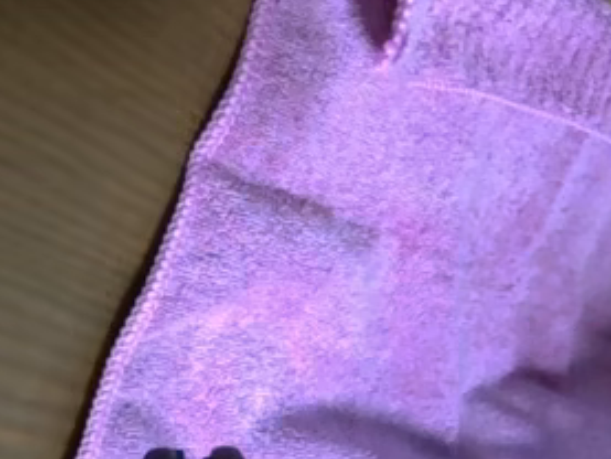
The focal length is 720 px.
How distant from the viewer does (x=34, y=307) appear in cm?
16.3

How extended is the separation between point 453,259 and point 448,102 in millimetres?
59

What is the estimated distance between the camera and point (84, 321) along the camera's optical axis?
17.5 cm

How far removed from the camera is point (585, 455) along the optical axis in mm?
313

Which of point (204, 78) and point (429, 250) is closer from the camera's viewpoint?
point (204, 78)

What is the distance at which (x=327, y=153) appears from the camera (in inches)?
8.17

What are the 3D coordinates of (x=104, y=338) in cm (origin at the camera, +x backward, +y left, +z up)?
(-18.1, 5.2, -2.9)

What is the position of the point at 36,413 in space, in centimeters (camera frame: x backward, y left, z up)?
(-17.5, 6.9, -4.7)

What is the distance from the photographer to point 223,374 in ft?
0.69

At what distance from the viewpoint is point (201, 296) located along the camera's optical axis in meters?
0.19

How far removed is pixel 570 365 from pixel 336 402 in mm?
149

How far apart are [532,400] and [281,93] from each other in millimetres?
198

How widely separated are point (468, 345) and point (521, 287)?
35 mm

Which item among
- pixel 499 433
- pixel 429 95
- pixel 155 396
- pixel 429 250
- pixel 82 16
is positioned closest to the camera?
pixel 82 16

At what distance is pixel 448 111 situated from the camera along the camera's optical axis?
0.23m

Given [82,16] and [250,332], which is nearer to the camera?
[82,16]

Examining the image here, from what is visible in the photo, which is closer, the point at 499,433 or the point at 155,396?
the point at 155,396

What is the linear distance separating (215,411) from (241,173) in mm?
73

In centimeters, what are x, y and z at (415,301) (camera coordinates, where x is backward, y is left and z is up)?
(-25.6, -3.6, -2.5)

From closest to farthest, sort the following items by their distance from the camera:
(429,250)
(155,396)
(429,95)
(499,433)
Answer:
1. (155,396)
2. (429,95)
3. (429,250)
4. (499,433)

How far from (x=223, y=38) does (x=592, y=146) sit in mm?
180

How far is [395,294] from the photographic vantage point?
0.25m

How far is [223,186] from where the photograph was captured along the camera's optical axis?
18.7 cm
